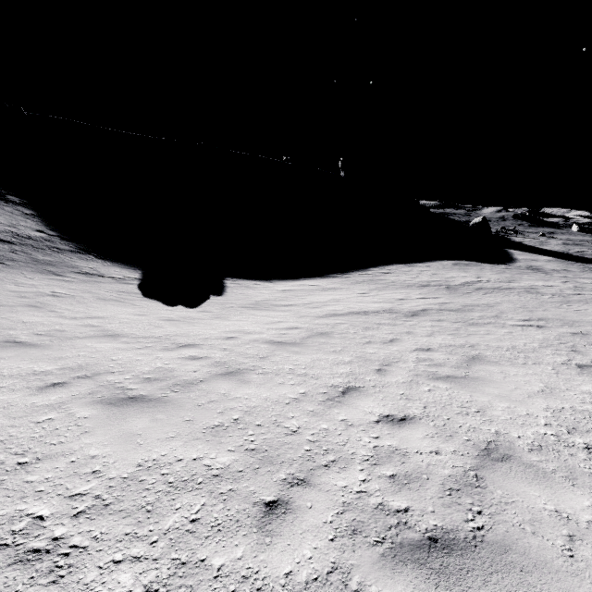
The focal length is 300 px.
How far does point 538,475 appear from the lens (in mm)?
3232

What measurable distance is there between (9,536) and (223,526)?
62.3 inches

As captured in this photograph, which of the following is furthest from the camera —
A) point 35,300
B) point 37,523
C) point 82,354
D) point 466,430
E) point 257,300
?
point 257,300

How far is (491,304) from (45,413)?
16487mm

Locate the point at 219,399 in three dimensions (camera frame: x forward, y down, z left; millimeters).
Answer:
(4602, 1603, 1186)

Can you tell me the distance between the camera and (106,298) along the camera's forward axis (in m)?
12.1

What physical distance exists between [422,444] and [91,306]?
11375mm

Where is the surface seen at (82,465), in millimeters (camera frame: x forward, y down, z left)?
(3035, 1740, 2186)

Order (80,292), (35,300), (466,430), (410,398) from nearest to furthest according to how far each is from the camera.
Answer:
(466,430), (410,398), (35,300), (80,292)

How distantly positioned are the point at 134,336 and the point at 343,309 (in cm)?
874

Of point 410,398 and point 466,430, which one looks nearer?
point 466,430

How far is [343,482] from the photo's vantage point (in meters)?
3.04

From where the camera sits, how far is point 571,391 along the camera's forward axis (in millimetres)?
5469

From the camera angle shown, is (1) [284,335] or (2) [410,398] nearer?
(2) [410,398]

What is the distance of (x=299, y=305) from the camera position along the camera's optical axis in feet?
47.9

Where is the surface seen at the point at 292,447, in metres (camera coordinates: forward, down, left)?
(3.57, 1.82, 0.04)

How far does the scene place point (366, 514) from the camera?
265cm

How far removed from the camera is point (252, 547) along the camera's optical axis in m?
2.32

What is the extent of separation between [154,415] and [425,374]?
5.12m

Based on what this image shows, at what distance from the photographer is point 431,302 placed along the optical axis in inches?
595

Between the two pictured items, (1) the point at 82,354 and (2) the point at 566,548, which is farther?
(1) the point at 82,354

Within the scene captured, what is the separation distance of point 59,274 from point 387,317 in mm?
16104

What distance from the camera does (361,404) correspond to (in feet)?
15.6
